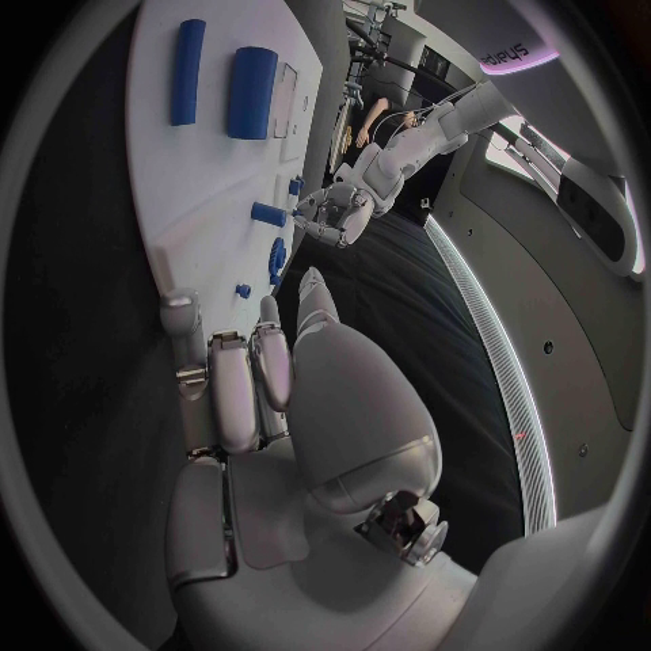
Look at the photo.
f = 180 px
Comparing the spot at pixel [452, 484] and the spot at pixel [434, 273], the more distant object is the spot at pixel [434, 273].
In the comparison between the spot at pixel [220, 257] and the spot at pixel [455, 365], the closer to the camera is the spot at pixel [220, 257].
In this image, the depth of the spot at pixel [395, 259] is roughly 168 cm.
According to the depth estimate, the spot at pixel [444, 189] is 273 cm from the camera.
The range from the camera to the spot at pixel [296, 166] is 30 cm.
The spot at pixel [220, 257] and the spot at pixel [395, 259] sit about 181 cm from each other.
